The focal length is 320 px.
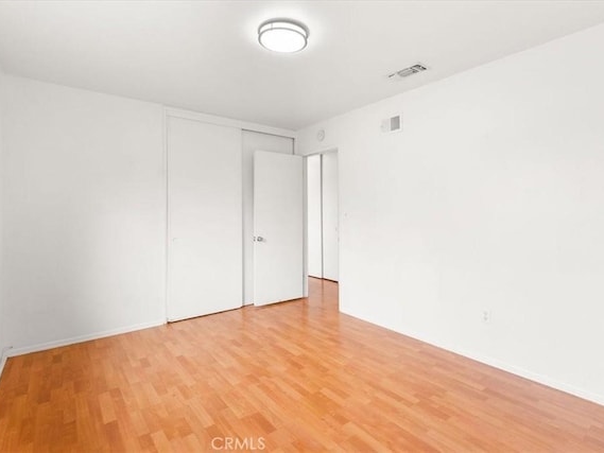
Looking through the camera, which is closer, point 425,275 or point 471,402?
point 471,402

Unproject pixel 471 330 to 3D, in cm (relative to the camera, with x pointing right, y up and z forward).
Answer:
(153, -94, 285)

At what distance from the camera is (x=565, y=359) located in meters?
2.30

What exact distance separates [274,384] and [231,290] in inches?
84.0

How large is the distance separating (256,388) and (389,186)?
2.43 meters

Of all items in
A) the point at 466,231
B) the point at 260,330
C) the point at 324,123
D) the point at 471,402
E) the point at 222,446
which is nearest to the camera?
the point at 222,446

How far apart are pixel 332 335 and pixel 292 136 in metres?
3.09

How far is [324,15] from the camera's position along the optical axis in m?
2.06

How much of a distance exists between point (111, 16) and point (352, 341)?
328 centimetres

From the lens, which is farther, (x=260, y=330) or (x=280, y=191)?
(x=280, y=191)

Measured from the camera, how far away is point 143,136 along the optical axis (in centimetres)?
369

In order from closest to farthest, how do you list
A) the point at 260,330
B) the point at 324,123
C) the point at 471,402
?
the point at 471,402, the point at 260,330, the point at 324,123

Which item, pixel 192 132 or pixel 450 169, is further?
pixel 192 132

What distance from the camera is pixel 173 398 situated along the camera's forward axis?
2.26m

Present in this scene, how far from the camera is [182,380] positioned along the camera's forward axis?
251 centimetres

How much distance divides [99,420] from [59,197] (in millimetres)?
2221

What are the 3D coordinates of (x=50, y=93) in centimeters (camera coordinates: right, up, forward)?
(-243, 129, 316)

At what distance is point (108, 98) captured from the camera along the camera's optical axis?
347 cm

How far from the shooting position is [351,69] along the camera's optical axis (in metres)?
2.85

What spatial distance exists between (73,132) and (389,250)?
11.5 feet

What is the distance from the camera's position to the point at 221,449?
1762 mm

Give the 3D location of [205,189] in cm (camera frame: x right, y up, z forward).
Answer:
(-124, 48, 415)

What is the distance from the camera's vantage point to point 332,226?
6.38m
